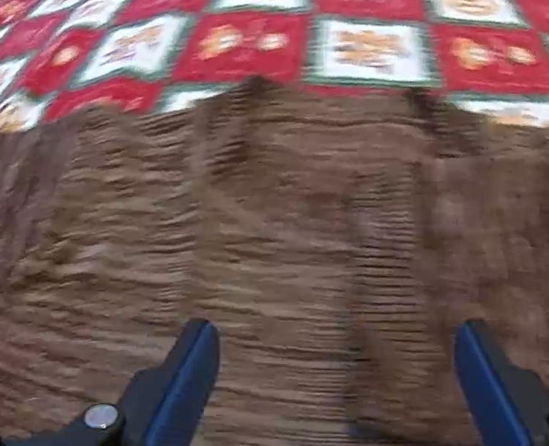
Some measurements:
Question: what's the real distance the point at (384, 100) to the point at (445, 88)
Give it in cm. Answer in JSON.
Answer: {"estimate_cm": 4.9}

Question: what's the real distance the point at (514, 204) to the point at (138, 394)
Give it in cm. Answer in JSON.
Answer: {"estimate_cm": 18.2}

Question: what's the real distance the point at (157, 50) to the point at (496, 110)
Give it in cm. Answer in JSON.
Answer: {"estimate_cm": 24.8}

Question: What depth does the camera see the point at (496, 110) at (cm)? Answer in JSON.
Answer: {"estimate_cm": 25.1}

